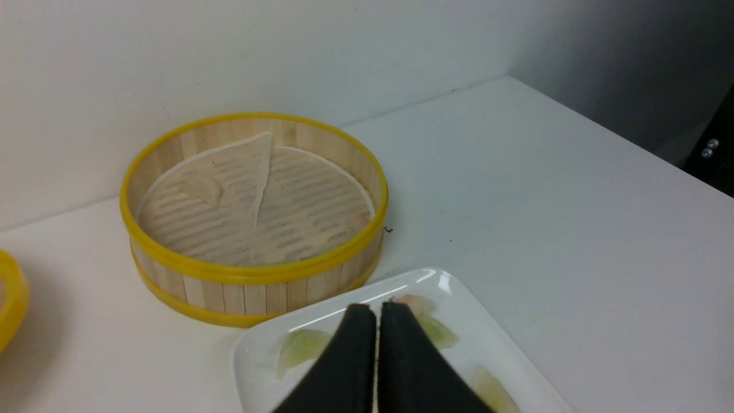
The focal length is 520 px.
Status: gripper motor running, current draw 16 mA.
Q1. Tell me how far into the scene the spot at <170, 219> sits, measured from the camera.
A1. 19.9 in.

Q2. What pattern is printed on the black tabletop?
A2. The tabletop is white and plain, not black.

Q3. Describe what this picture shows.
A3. A dark gripper reaches over a pale plate of greenish dumpling-like pieces, with a round yellow-rimmed basket behind it on a white table and part of another yellow-rimmed object at the left edge.

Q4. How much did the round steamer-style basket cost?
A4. Can't tell from the photo.

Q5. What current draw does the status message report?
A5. 16 mA

Q6. Tell me which of the spot at <578, 143> and the plate located at <258, 367> is more distant from the lens.
A6. The spot at <578, 143>.

